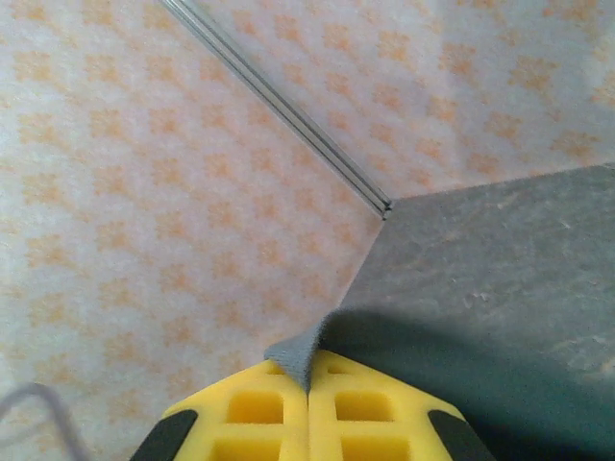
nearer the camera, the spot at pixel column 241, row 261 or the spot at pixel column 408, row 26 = The spot at pixel column 408, row 26
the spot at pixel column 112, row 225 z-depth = 62 cm
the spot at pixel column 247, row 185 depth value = 74 cm
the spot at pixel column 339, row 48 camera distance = 59 cm
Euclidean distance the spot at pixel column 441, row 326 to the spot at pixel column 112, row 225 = 54 cm
